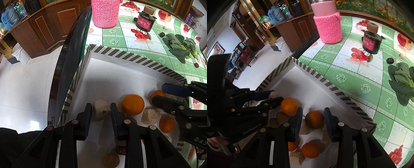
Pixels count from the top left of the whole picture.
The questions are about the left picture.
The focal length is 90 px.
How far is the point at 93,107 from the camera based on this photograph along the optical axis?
114 mm

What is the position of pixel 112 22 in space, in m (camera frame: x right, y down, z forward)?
(0.027, -0.175, 0.199)

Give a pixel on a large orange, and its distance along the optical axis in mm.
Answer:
(132, 104), 106 mm

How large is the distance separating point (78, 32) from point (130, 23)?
0.623ft

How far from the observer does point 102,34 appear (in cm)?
20.8

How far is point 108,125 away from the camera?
120 millimetres

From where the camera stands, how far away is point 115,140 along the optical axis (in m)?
0.107

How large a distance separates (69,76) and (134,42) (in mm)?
181

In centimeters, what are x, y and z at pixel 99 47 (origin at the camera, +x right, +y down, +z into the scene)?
(-0.7, -5.9, 13.1)

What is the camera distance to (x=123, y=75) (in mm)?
153

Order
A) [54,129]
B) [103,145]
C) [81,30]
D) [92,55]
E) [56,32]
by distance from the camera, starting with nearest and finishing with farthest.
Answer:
[54,129] → [103,145] → [92,55] → [81,30] → [56,32]

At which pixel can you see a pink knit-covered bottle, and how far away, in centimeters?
[105,11], 16.0 centimeters

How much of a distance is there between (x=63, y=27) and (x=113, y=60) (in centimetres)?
118.8

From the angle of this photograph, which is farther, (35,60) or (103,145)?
(35,60)

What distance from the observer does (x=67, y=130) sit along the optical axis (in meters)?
0.063

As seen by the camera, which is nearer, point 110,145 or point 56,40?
point 110,145

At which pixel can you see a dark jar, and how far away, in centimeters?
(144, 21), 19.3 centimeters

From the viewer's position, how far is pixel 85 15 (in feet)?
0.808

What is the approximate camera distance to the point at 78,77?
0.388ft

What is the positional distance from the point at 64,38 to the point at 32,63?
2.313 feet
